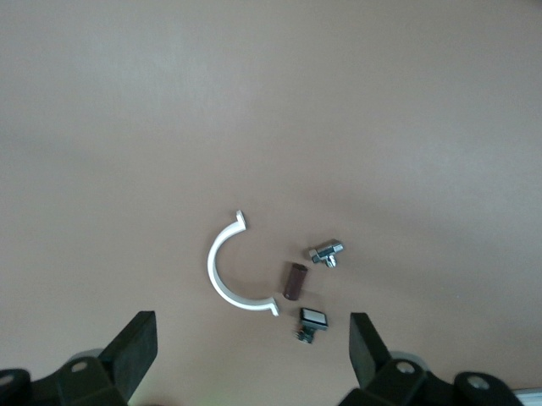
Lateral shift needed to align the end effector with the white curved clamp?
2.3 inches left.
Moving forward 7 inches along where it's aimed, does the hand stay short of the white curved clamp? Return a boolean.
True
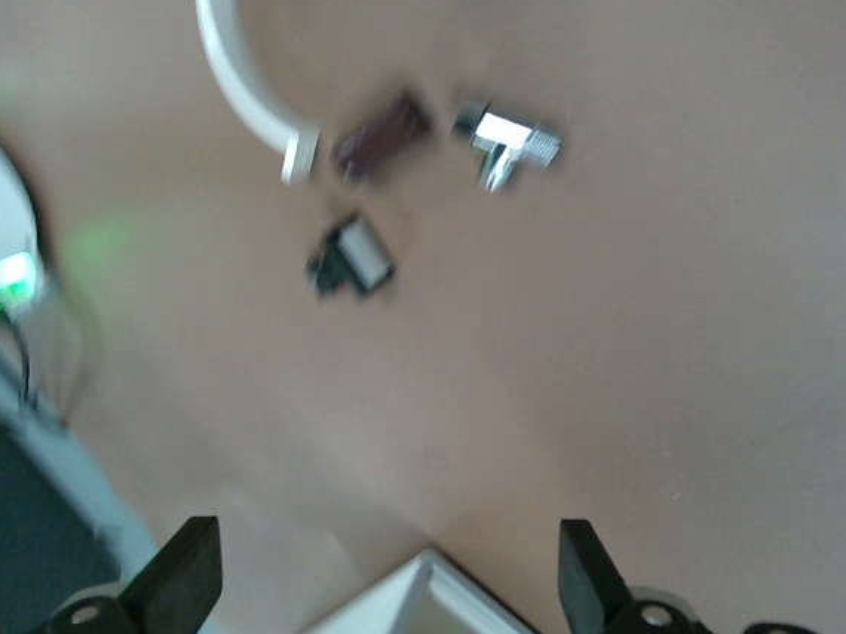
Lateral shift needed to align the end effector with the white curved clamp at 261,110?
3.7 inches left.
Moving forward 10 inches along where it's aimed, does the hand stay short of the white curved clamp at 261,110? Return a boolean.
False
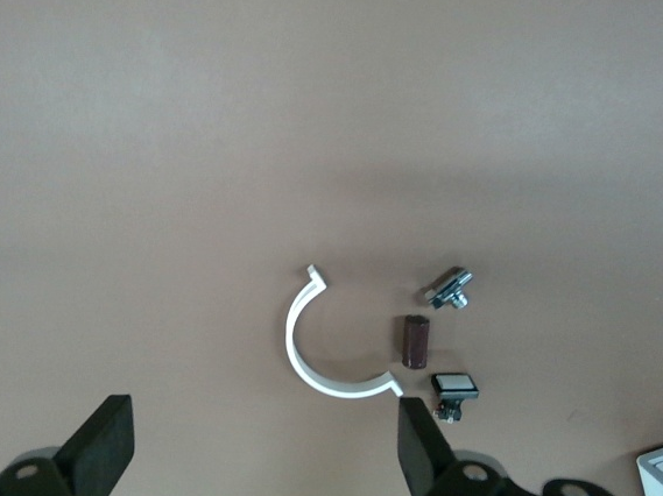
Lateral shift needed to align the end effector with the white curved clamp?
2.3 inches right.
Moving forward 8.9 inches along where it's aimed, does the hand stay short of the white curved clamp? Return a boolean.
True
